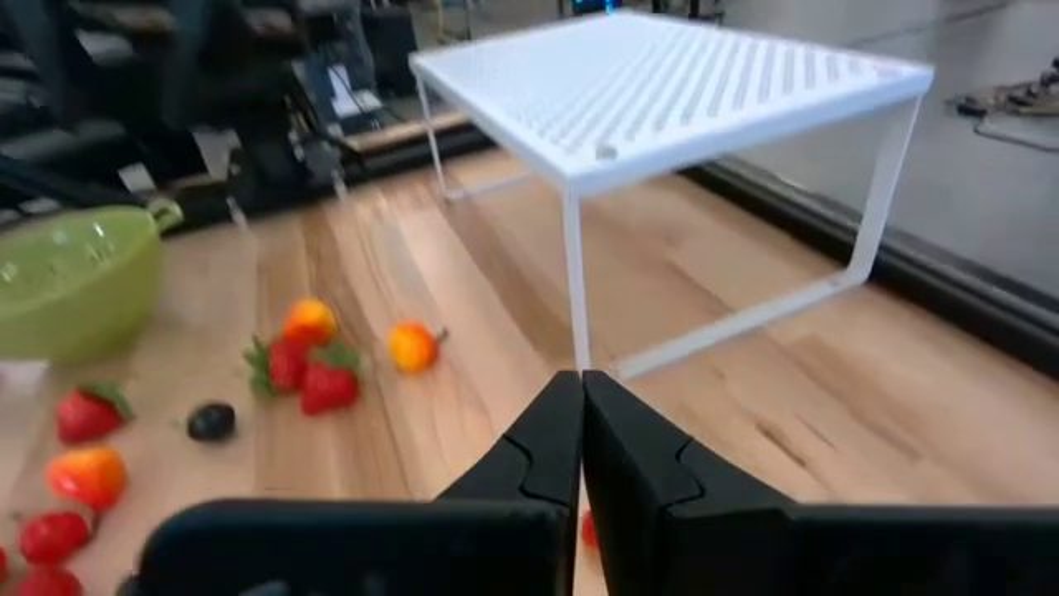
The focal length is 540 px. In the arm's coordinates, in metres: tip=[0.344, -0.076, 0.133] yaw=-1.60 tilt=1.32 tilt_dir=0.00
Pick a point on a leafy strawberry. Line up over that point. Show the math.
Leafy strawberry: pixel (93, 411)
Spot straight below the gripper: below the image
Offset right in the image ≈ -0.297 m
Offset up in the image ≈ 0.147 m
Image right, in the arm's axes = (cos(yaw), sin(yaw)) = (cos(-1.60), sin(-1.60)) = (-0.029, -1.000)
Image up, in the arm's axes = (-sin(yaw), cos(yaw)) = (1.000, -0.029)
Move = offset right × image right + offset up × image up = -0.297 × (-0.029, -1.000) + 0.147 × (1.000, -0.029) = (0.156, 0.293) m
New position = tip + move = (0.344, -0.076) + (0.156, 0.293) = (0.500, 0.217) m
Length of the move = √(0.156² + 0.293²) = 0.332 m
Lined up before moving (within 0.02 m)? 0.332 ≥ 0.02, so no
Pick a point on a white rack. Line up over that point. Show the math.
White rack: pixel (619, 96)
Spot straight below the gripper: below the image
Offset right in the image ≈ 0.039 m
Offset up in the image ≈ 0.244 m
Image right, in the arm's axes = (cos(yaw), sin(yaw)) = (cos(-1.60), sin(-1.60)) = (-0.029, -1.000)
Image up, in the arm's axes = (-sin(yaw), cos(yaw)) = (1.000, -0.029)
Move = offset right × image right + offset up × image up = 0.039 × (-0.029, -1.000) + 0.244 × (1.000, -0.029) = (0.243, -0.046) m
New position = tip + move = (0.344, -0.076) + (0.243, -0.046) = (0.587, -0.122) m
Length of the move = √(0.243² + (-0.046)²) = 0.247 m
Lined up before moving (within 0.02 m)? 0.247 ≥ 0.02, so no
